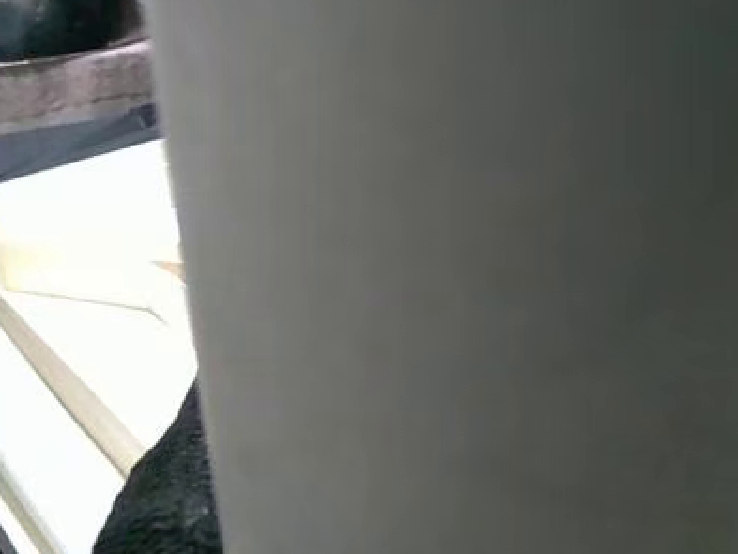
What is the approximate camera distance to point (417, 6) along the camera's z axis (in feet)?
0.13

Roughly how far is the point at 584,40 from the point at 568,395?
0.84 inches

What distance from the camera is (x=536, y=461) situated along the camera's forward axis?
1.95 inches

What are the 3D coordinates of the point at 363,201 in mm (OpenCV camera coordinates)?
(0, -5, 45)

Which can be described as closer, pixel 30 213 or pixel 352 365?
pixel 352 365

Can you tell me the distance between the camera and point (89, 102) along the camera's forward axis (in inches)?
39.88

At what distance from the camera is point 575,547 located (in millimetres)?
52

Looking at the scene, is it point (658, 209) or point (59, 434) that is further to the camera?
point (59, 434)

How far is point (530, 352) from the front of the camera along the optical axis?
0.05 m

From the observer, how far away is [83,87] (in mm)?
1004

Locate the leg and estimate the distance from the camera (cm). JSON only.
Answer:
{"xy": [554, 243], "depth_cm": 4.3}

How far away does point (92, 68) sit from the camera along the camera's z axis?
100.0 centimetres

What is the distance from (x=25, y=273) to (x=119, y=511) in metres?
0.36

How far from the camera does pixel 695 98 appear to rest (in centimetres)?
3.9

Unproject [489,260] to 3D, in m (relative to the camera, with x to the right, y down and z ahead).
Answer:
(0.007, -0.001, 0.044)

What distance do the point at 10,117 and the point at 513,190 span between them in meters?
1.07

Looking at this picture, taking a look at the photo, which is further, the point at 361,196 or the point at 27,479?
the point at 27,479
